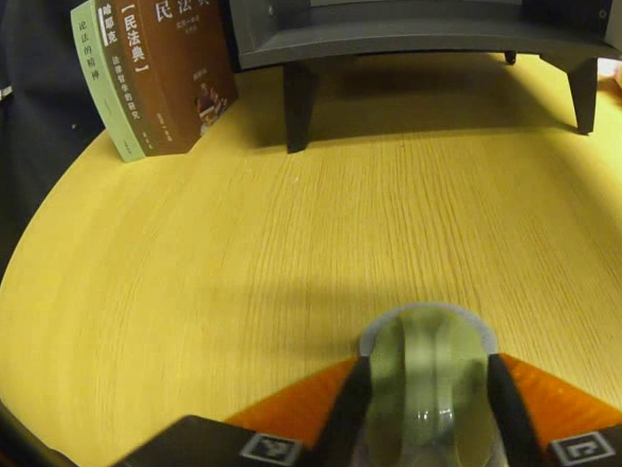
What's the distance to the yellow wooden table near (261, 241) from the camera position? Roughly is fine. Reply in plain English. Answer: That's 279 mm.
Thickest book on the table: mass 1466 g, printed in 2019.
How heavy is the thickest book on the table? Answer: The thickest book has a mass of 1466 g.
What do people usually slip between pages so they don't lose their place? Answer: A bookmark
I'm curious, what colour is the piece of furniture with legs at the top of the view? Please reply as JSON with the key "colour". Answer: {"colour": "black"}
How far is the grey cabinet near (418, 20) from me, looking through this camera? Roughly is fine. Reply in plain English. Answer: Around 261 mm.
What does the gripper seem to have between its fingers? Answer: A rounded, shiny greenish object
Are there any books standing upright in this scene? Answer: Yes, a few books are standing upright at the upper left.
